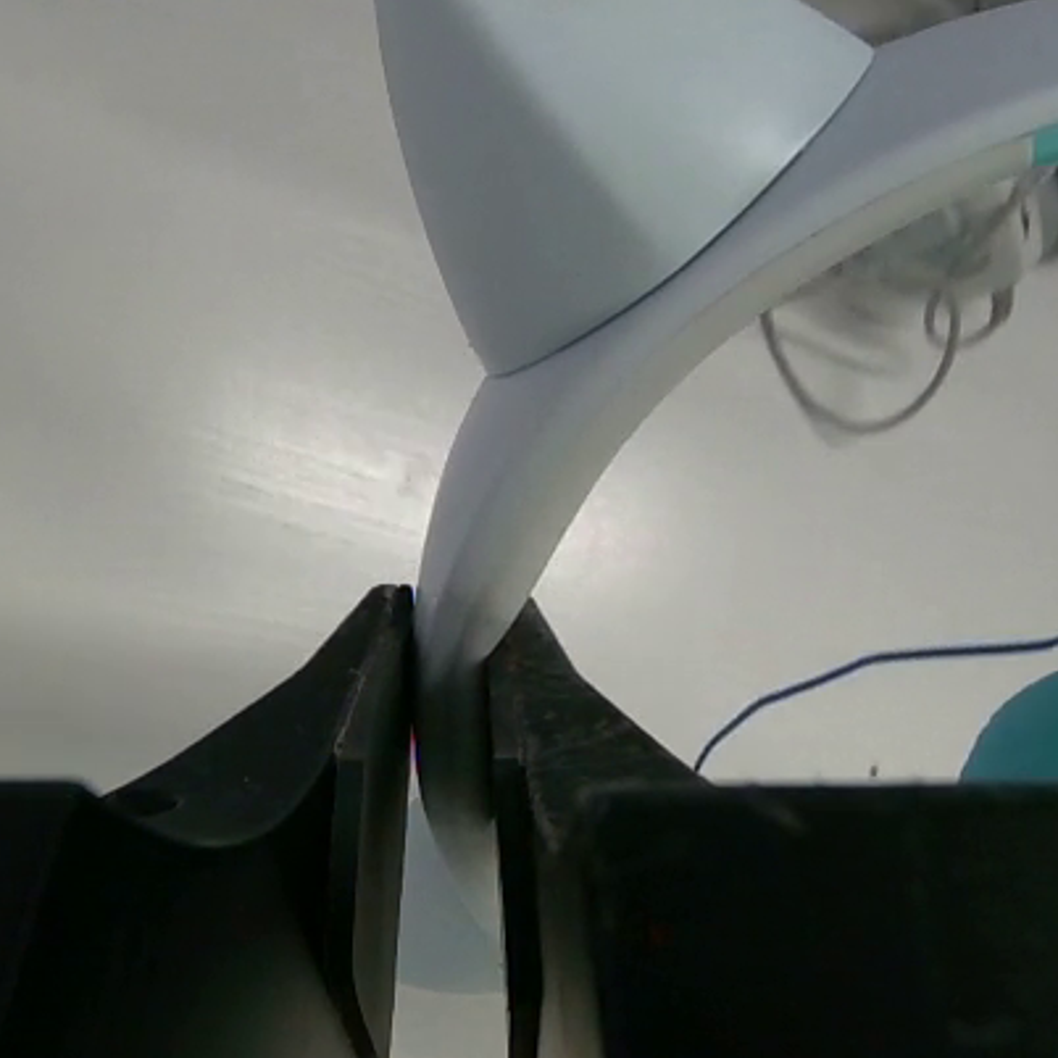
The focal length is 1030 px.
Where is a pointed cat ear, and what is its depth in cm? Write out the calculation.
Pixel: (604, 88)
Opposite edges: (403, 143), (796, 0)
Size in the image = √((796 − 403)² + (143 − 0)²) = 418 px
Real size ≈ 4.1 cm
Depth = focal length × real size / size in the image = 1030 × 4.1 / 418 = 10.1 cm
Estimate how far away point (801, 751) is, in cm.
41.3
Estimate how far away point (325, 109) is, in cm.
36.7
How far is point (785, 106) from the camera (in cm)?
9.4
